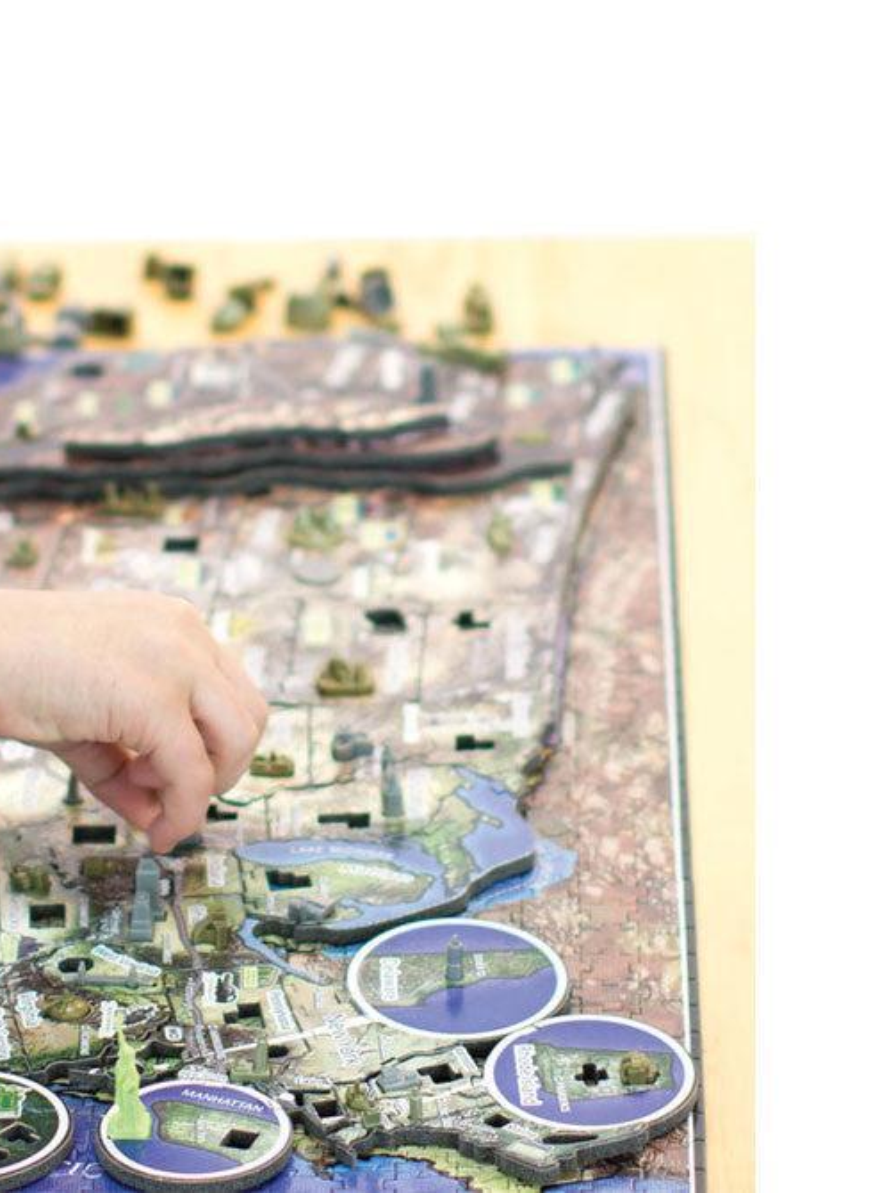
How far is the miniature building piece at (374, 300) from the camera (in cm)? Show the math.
Edge pixels: (377, 267), (377, 324)
Physical size ≈ 2.3 cm
Size in pixels = 324 - 267 = 57 px
Focal length ≈ 4880 px
Distance from the camera = focal length × physical size / size in pixels = 4880 × 2.3 / 57 = 196.9 cm
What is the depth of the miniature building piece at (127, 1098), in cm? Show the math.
Edge pixels: (122, 1028), (121, 1141)
Physical size ≈ 3.4 cm
Size in pixels = √((122 - 121)² + (1141 - 1028)²) = 113 px
Distance from the camera = focal length × physical size / size in pixels = 4880 × 3.4 / 113 = 146.8 cm
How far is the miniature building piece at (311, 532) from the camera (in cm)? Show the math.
Edge pixels: (288, 531), (342, 531)
Physical size ≈ 2.0 cm
Size in pixels = 342 - 288 = 54 px
Distance from the camera = focal length × physical size / size in pixels = 4880 × 2.0 / 54 = 180.7 cm
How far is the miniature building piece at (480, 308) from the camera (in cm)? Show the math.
Edge pixels: (477, 284), (478, 339)
Physical size ≈ 2.2 cm
Size in pixels = √((478 - 477)² + (339 - 284)²) = 55 px
Distance from the camera = focal length × physical size / size in pixels = 4880 × 2.2 / 55 = 195.2 cm
